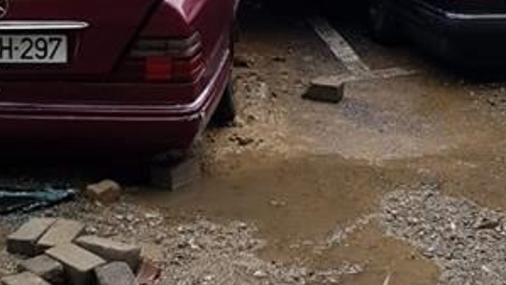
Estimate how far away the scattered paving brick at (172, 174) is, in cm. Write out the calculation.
Endpoints: (149, 180), (203, 165)
True span ≈ 23.6 cm
Span in the image = √((203 - 149)² + (180 - 165)²) = 56 px
Focal length ≈ 1180 px
Distance = focal length · true span / span in the image = 1180 · 23.6 / 56 = 497.3 cm
